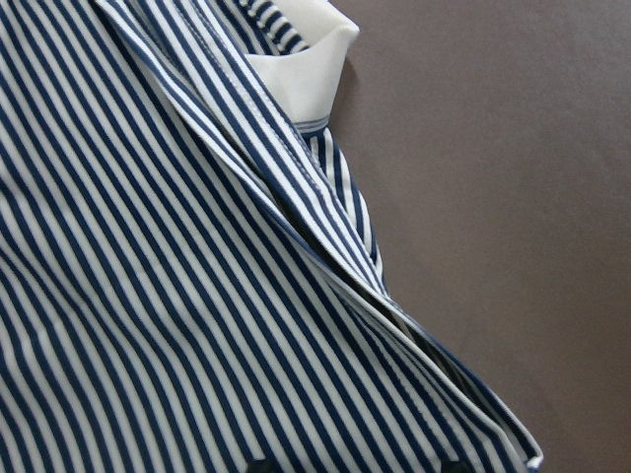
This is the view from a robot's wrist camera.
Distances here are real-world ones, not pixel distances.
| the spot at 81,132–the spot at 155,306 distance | 3.2 in |
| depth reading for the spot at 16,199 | 7.1 in |
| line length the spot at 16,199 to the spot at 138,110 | 2.3 in |
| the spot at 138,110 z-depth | 7.4 in |
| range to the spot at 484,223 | 7.3 in |
